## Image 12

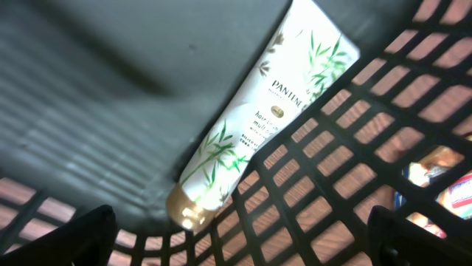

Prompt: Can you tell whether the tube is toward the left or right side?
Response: right

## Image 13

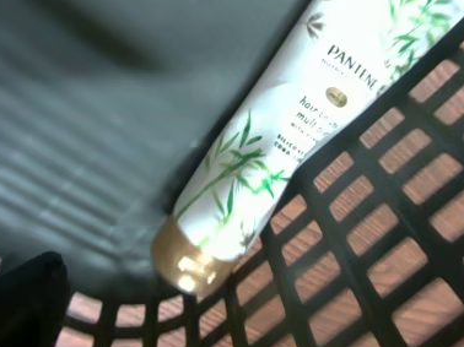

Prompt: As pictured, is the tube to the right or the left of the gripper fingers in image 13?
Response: right

